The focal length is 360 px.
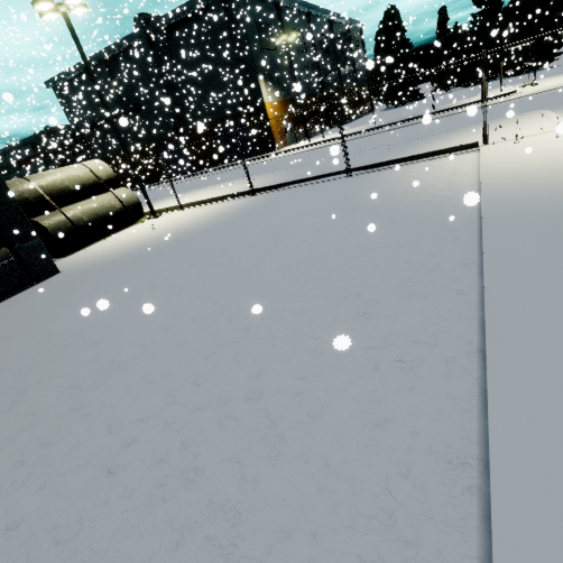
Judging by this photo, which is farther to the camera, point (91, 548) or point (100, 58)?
point (100, 58)

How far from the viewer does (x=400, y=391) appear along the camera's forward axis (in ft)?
12.0

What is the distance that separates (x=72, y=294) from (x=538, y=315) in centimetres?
1149

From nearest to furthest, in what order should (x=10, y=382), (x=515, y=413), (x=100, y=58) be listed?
(x=515, y=413), (x=10, y=382), (x=100, y=58)

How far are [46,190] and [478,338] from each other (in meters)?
19.7

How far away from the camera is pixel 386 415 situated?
3.42 m

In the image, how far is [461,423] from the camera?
3.10 m

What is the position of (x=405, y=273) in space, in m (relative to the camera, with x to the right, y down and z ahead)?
(2.13, -0.13, 6.07)

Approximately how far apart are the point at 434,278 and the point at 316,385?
280cm

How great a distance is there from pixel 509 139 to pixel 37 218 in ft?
64.8

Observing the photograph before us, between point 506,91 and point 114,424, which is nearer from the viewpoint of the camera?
point 114,424

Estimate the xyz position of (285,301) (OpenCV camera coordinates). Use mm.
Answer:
(83, 371, 6409)

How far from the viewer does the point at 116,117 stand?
1911 inches

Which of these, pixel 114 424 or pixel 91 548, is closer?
pixel 91 548

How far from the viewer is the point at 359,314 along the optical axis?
17.3ft

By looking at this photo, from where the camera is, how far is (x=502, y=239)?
231 inches

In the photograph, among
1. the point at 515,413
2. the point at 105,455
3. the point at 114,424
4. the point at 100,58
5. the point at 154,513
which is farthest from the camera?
the point at 100,58

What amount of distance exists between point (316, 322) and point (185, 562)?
341 centimetres

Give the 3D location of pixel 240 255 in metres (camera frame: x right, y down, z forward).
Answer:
(-1.08, -0.67, 9.76)

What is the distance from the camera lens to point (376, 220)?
362 inches

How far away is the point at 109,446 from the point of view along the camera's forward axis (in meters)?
4.17

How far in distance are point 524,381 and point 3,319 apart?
41.3 feet

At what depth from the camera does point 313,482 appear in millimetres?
2987
